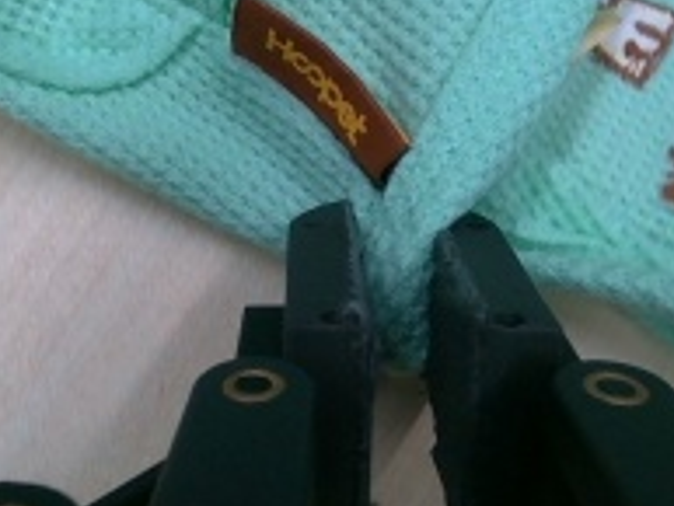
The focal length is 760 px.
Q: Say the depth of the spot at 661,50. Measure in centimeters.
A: It's 10.6 centimeters away.
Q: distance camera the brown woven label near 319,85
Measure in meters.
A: About 0.096 meters.
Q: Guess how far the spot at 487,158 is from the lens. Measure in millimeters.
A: Somewhere near 95 millimeters.
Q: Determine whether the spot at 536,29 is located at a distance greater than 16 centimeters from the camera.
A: No
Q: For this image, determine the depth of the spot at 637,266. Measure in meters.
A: That's 0.098 meters.
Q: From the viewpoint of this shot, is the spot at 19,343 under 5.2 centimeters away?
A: No
